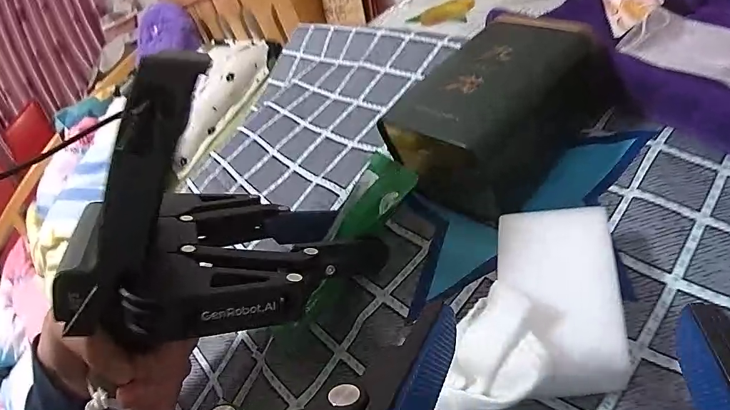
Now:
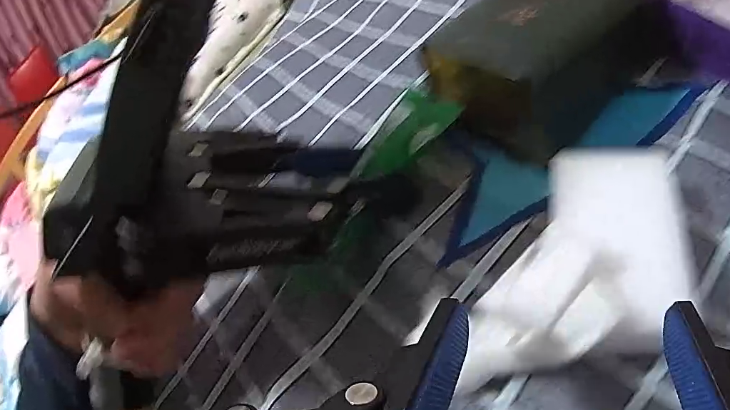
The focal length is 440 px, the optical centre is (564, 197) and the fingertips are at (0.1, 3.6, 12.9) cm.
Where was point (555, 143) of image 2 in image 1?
[503, 205]
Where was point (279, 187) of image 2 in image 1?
[262, 251]
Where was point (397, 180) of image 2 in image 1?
[367, 243]
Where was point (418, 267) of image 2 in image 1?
[387, 322]
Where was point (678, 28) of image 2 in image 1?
[625, 77]
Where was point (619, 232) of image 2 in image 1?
[556, 286]
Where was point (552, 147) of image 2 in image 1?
[500, 209]
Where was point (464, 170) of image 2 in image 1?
[428, 230]
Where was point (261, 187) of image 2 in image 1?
[246, 251]
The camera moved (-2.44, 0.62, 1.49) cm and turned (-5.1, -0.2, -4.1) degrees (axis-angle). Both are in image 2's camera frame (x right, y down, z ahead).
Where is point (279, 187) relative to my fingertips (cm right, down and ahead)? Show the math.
Match in image 1: (262, 251)
Lens distortion: too large to triangulate
Estimated depth ≈ 14.7 cm
Right of the camera ≈ -11.2 cm
Down from the camera ≈ -0.4 cm
Offset = (right, down, depth) - fingertips = (-11.2, -0.4, 14.7) - (0.1, 3.6, 12.9) = (-11.3, -4.0, 1.8) cm
Between the fingers? no
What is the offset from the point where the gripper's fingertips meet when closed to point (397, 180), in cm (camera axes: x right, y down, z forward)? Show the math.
Match in image 1: (367, 243)
Lens distortion: too large to triangulate
Estimated depth ≈ 19.8 cm
Right of the camera ≈ -7.9 cm
Down from the camera ≈ -0.8 cm
Offset = (right, down, depth) - fingertips = (-7.9, -0.8, 19.8) - (0.1, 3.6, 12.9) = (-8.0, -4.4, 6.9) cm
Between the fingers? no
